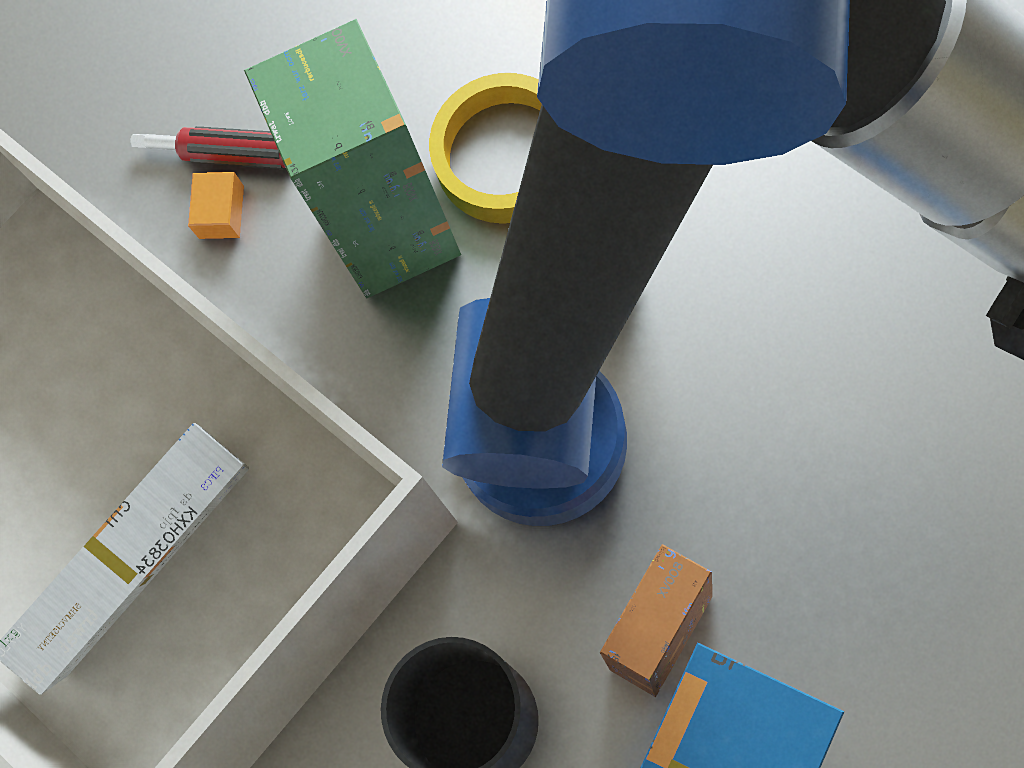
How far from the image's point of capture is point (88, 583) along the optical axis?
85.2 cm

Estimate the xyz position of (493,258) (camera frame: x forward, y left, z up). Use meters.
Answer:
(0.980, 0.012, 0.080)

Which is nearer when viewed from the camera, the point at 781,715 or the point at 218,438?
the point at 781,715

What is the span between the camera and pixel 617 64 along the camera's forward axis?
0.384 m

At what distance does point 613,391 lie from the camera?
91.1 cm

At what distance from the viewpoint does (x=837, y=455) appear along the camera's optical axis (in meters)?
0.915

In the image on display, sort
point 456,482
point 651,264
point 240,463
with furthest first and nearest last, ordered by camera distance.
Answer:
1. point 456,482
2. point 240,463
3. point 651,264

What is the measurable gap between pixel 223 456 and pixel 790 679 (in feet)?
1.141

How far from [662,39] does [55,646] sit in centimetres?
60.3

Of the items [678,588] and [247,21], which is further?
[247,21]

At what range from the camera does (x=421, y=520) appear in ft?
2.850

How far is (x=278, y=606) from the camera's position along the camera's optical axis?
36.56 inches

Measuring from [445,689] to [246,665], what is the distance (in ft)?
0.473

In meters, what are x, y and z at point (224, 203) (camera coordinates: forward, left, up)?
(0.988, 0.185, 0.116)

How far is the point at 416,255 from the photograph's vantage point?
3.134ft

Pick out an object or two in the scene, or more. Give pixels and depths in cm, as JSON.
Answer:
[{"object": "block", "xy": [216, 205], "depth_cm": 98.9}]

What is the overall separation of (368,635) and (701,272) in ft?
0.995

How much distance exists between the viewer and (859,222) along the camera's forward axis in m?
0.956
